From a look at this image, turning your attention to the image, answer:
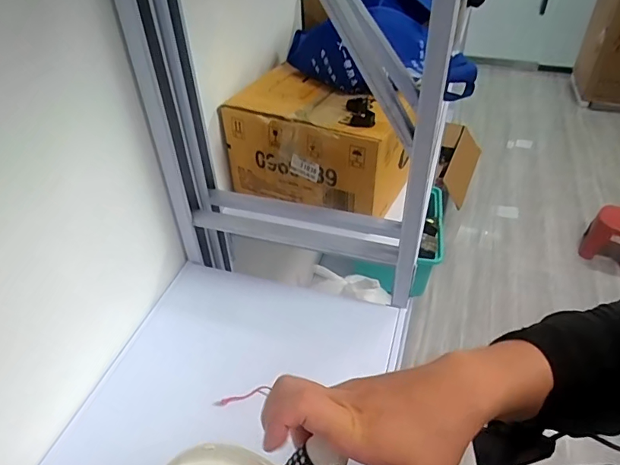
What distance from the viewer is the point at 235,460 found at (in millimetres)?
524

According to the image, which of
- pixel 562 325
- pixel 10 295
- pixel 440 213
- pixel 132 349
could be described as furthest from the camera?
pixel 440 213

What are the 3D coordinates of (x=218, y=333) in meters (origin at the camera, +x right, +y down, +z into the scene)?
(-0.149, 0.163, 0.743)

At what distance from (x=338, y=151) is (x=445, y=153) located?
1.893 m

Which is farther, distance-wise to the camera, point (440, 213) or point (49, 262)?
point (440, 213)

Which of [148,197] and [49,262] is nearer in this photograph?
[49,262]

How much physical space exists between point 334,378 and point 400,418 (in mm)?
480

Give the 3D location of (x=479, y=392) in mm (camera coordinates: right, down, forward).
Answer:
(118, 111, 319)

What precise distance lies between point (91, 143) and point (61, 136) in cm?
3.9

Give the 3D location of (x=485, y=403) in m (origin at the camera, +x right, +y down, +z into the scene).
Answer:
(0.122, 0.118, 0.316)

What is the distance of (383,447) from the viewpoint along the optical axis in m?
0.291

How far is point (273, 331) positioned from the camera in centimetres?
75.9

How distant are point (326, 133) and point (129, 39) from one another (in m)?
0.343

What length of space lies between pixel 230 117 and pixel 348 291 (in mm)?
861

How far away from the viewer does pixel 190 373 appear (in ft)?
2.387

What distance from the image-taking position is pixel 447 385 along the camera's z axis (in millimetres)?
316

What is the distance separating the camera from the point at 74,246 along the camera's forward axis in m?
0.673

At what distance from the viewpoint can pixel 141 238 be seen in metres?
0.742

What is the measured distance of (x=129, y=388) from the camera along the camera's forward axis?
2.277 feet

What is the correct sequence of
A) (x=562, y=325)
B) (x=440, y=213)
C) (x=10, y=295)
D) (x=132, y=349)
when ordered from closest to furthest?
(x=562, y=325)
(x=10, y=295)
(x=132, y=349)
(x=440, y=213)

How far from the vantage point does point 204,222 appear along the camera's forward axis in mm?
808

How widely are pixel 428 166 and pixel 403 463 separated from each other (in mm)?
497

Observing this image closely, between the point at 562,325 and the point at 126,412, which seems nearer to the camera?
the point at 562,325
